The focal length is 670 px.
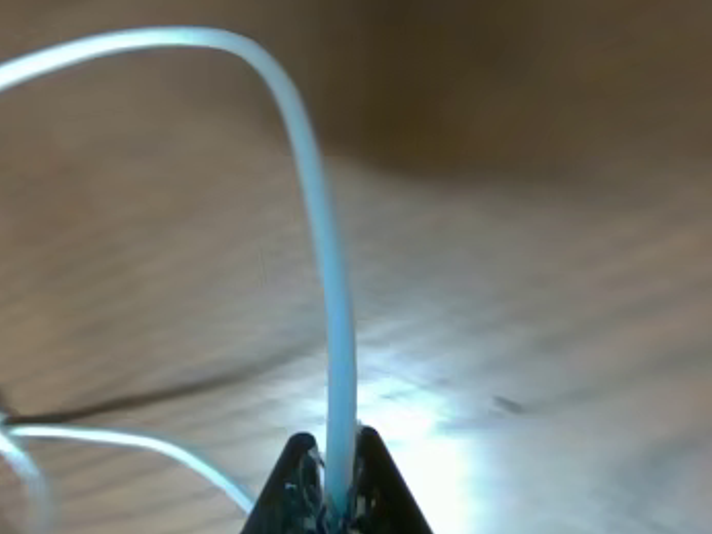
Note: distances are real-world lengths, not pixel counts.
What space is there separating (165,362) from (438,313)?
0.07 m

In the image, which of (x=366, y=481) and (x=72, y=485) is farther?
(x=72, y=485)

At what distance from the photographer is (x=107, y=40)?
15.3 cm

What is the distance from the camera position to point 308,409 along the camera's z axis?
0.17 metres

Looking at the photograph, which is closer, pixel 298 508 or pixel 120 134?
pixel 298 508

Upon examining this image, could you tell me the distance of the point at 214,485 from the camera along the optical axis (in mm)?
177

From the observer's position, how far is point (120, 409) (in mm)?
176

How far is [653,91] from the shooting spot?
0.458 ft

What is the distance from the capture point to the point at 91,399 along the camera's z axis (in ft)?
0.58

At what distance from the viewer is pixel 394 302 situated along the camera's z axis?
0.16 m

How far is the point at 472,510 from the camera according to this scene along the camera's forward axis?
167 millimetres

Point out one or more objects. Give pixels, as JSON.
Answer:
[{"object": "white cable", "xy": [314, 220]}]

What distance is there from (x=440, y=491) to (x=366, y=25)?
11.2 cm

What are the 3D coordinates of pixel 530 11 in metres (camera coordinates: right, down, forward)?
(0.036, -0.053, 0.139)

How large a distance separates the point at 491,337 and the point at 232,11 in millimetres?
95

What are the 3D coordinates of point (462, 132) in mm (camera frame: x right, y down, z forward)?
(23, -29, 147)

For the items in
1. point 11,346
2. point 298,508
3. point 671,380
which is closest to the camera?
point 298,508

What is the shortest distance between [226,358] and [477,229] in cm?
7.0
